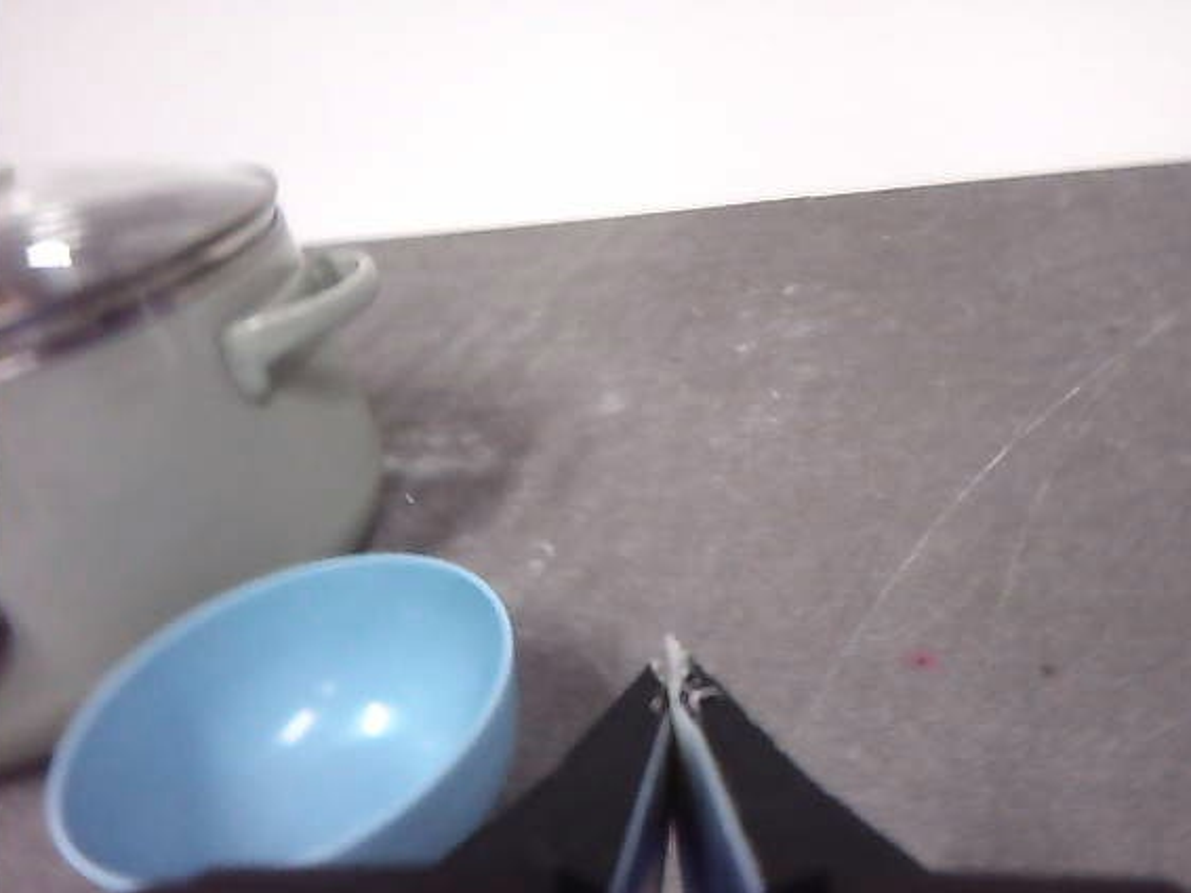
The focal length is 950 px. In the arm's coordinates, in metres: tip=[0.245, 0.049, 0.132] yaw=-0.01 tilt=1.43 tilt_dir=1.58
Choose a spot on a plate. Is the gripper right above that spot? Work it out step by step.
Plate: pixel (293, 715)
Spot straight below the gripper: below the image
Error right in the image ~ -0.134 m
Error up in the image ~ 0.125 m
Image right, in the arm's axes = (cos(yaw), sin(yaw)) = (cos(-0.01), sin(-0.01)) = (1.000, -0.010)
Image up, in the arm's axes = (-sin(yaw), cos(yaw)) = (0.010, 1.000)
Move = error right * image right + error up * image up = -0.134 * (1.000, -0.010) + 0.125 * (0.010, 1.000) = (-0.133, 0.126) m
Goal = tip + move = (0.245, 0.049) + (-0.133, 0.126) = (0.112, 0.175) m
Length of the move = sqrt((-0.133)**2 + 0.126**2) = 0.183 m
Lined up (within 0.02 m)? 0.183 >= 0.02, so no
